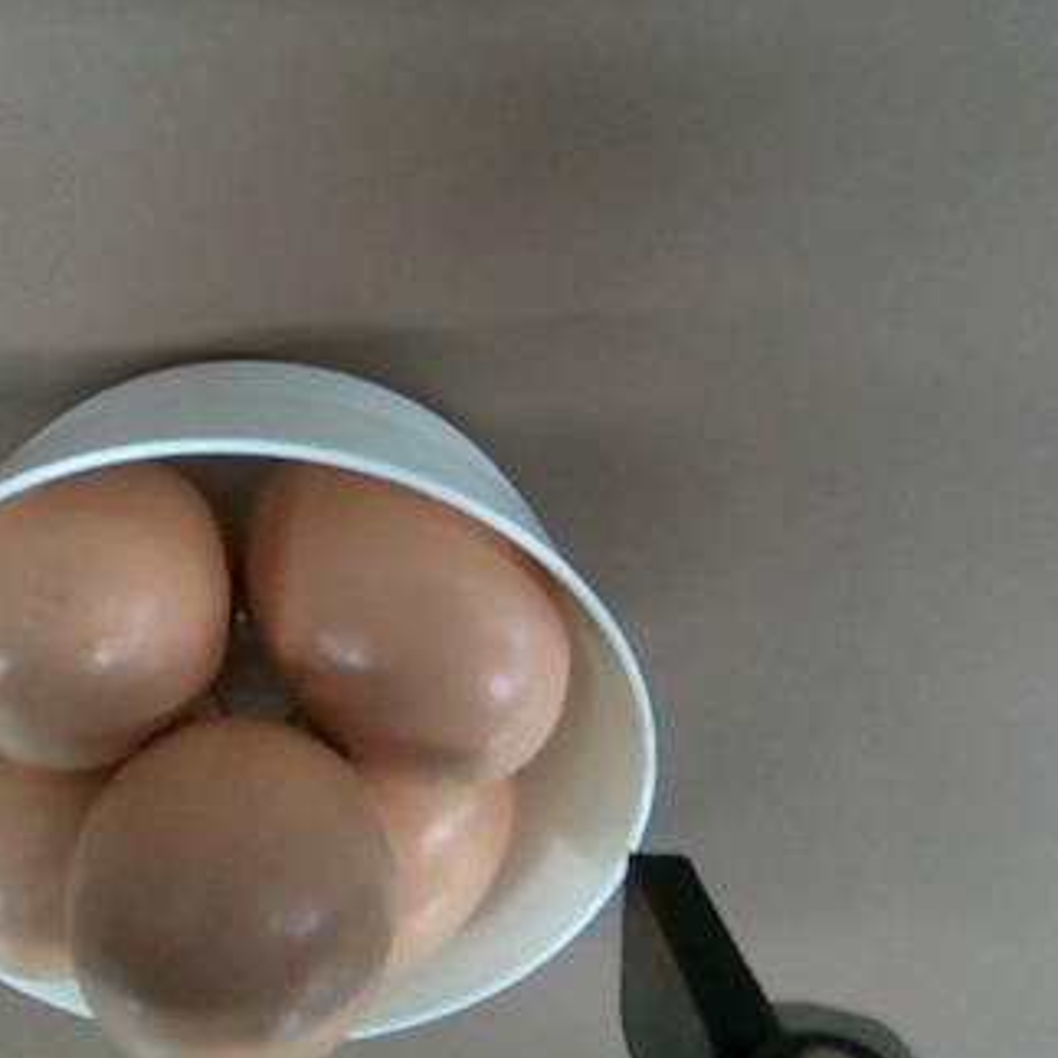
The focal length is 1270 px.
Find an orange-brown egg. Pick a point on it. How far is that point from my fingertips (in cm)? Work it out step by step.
Where the fingertips would meet: pixel (262, 879), depth ≈ 16.4 cm
Orange-brown egg: pixel (230, 886), depth ≈ 15.2 cm
Ahead = object depth − fingertip depth = 15.2 − 16.4 = -1.2 cm
Right of the fingertips ≈ -0.3 cm
Down from the fingertips ≈ -0.3 cm
Distance = √(ahead² + right² + down²) = √((-1.2)² + (-0.3)² + (-0.3)²) = 1.3 cm
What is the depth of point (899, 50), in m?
0.178
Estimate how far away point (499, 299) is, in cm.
19.6
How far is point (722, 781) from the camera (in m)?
0.247
